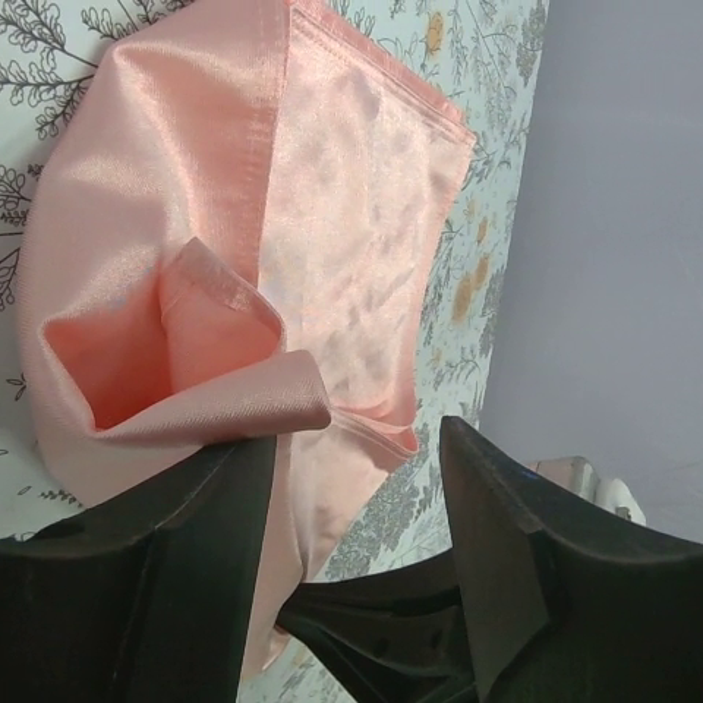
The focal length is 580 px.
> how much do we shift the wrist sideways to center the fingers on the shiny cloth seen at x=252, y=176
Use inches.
left: 1.3 inches
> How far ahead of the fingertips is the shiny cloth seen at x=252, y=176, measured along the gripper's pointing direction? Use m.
~0.075 meters
